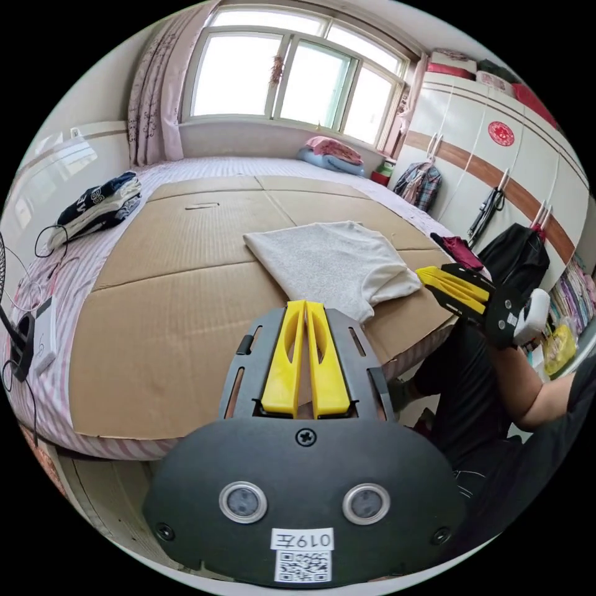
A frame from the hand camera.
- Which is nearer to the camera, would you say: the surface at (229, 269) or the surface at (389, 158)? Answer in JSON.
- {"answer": "surface at (229, 269)"}
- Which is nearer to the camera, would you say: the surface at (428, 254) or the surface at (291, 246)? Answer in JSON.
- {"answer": "surface at (291, 246)"}
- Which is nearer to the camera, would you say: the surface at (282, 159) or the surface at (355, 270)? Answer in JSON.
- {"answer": "surface at (355, 270)"}
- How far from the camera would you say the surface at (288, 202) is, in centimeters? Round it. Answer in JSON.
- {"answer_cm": 84}
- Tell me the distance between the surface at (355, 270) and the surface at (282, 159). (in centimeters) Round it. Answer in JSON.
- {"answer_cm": 275}
